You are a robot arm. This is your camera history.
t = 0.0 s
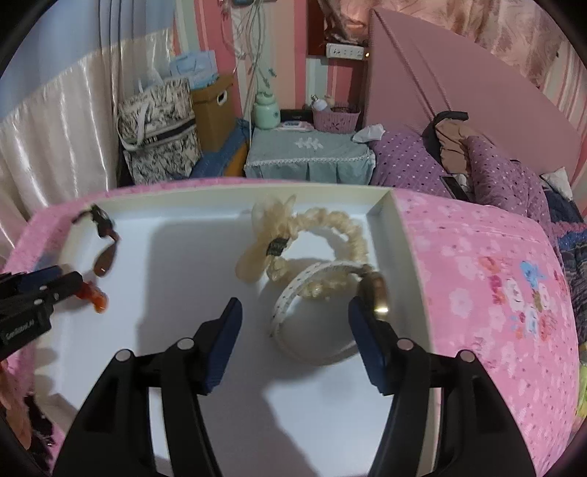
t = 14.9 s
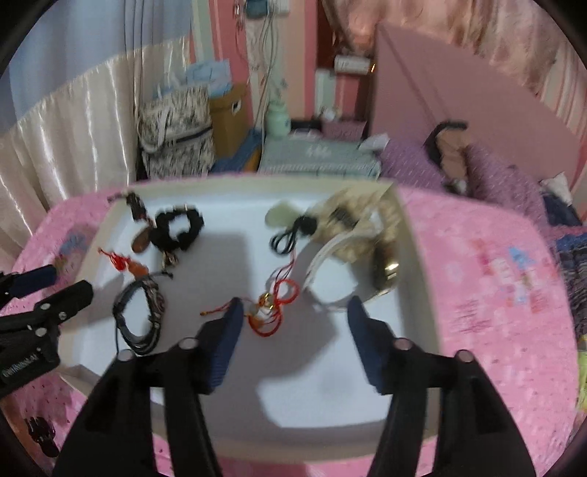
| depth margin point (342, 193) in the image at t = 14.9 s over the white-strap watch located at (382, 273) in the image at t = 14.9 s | 2.4 inches |
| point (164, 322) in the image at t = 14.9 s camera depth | 6.6 inches |
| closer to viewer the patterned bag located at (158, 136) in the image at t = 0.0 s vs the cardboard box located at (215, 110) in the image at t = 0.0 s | the patterned bag |
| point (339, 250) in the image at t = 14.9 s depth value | 7.5 inches |
